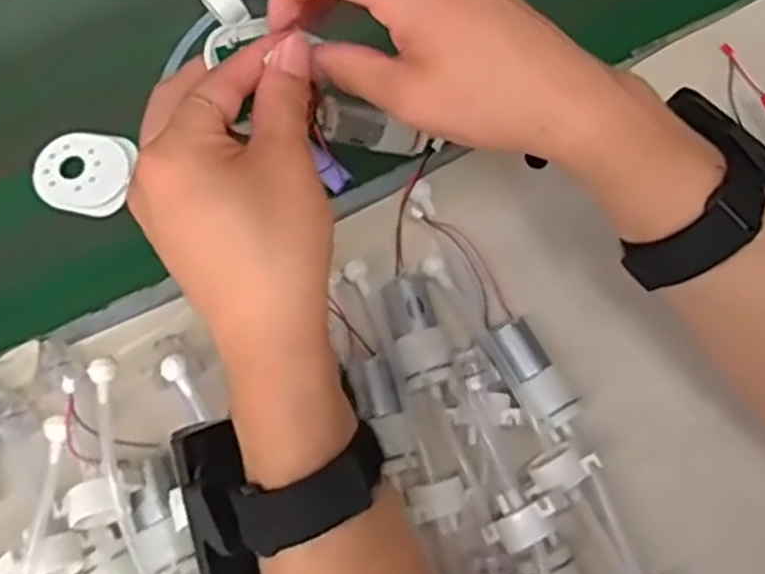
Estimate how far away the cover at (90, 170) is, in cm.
45.8
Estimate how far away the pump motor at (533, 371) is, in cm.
41.1
